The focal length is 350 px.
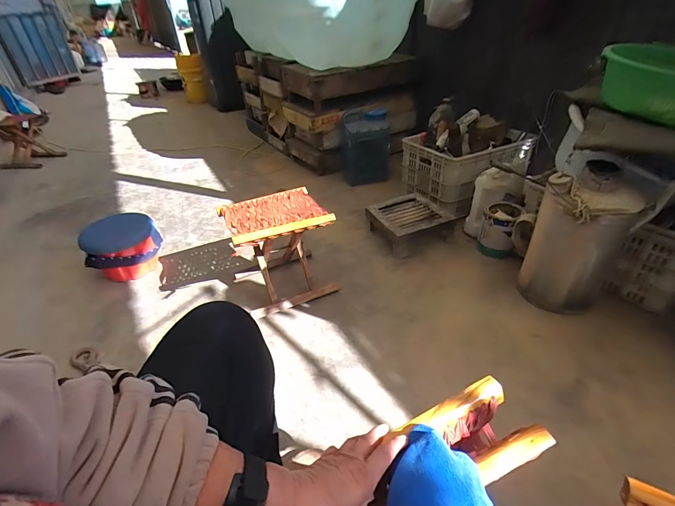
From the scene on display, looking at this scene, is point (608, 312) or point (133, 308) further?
point (133, 308)

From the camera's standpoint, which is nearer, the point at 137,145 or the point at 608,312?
the point at 608,312

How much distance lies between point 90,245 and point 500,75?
178.6 cm

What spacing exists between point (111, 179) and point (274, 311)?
159.0 centimetres

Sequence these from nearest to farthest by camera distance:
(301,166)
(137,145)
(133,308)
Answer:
(133,308) → (301,166) → (137,145)

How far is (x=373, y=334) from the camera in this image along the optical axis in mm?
1055

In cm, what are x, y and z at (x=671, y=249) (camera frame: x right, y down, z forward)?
(91.2, -0.9, 95.6)

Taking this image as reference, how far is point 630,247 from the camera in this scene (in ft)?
3.37

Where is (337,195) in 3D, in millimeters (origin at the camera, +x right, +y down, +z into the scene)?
(-1, -278, 1702)

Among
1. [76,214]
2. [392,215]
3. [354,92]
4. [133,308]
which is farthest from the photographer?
[354,92]

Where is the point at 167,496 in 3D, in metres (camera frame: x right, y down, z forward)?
(-0.139, 0.199, 0.286)

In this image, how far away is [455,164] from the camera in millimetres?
1396

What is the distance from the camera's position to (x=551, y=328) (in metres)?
1.07

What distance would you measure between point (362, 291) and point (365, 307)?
6.6 cm

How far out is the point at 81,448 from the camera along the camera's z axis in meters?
0.26

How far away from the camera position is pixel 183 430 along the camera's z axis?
0.30m

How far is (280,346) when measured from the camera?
1.03 m

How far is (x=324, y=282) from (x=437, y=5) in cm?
134.4

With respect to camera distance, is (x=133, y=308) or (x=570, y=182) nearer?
(x=570, y=182)

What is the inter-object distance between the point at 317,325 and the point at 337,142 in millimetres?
1113

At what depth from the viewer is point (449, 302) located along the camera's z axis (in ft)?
3.66

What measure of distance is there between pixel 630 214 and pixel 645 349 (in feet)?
1.26

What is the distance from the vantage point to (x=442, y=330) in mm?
1023
